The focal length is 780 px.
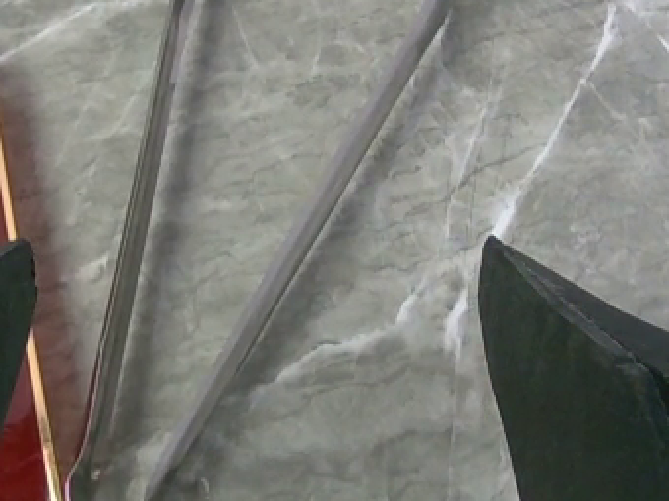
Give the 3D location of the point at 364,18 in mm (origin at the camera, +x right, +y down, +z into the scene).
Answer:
(13, -95, 309)

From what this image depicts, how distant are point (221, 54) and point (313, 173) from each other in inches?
2.74

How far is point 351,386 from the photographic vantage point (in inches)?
9.50

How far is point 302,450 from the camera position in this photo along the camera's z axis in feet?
0.764

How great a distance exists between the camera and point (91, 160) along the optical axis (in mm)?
281

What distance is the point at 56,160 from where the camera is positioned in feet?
0.924

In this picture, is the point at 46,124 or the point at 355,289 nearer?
the point at 355,289

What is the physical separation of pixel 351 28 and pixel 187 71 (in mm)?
68

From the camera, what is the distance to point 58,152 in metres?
0.284

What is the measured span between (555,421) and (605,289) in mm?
152

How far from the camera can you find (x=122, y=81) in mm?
298

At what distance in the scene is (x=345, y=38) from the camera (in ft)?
1.002

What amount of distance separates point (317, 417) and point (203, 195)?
0.088 meters

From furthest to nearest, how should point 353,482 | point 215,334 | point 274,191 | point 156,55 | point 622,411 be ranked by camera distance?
1. point 156,55
2. point 274,191
3. point 215,334
4. point 353,482
5. point 622,411

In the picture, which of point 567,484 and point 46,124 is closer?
point 567,484

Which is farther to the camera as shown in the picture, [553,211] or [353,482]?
[553,211]

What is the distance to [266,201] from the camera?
0.272m

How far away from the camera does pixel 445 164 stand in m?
0.277

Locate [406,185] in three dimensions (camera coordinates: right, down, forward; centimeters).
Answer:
(2.5, -2.3, 27.3)

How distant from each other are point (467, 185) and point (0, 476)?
0.175 meters

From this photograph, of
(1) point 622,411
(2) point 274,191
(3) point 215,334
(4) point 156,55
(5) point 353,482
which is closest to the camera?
(1) point 622,411

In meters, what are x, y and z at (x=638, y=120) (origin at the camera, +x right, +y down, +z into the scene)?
(0.109, -0.047, 0.283)

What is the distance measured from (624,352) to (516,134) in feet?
0.644
